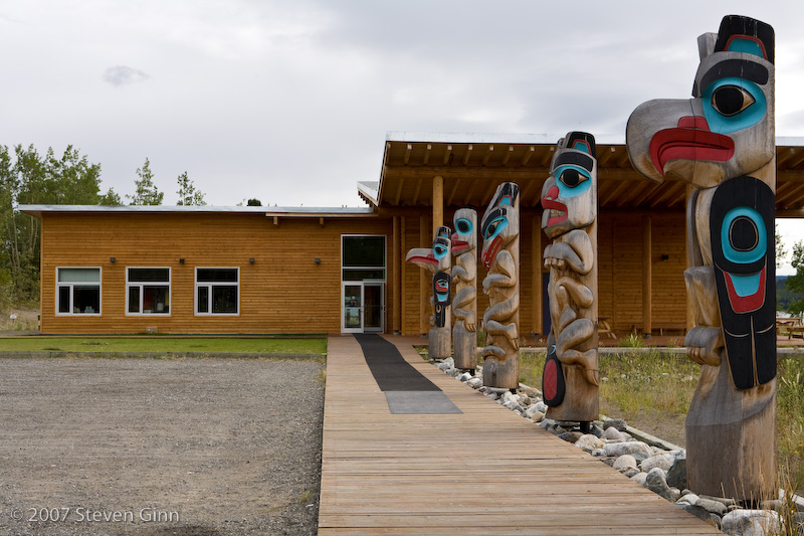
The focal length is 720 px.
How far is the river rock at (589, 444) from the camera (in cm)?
641.8
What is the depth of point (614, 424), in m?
7.438
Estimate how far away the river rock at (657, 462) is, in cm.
553.1
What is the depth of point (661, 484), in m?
4.758
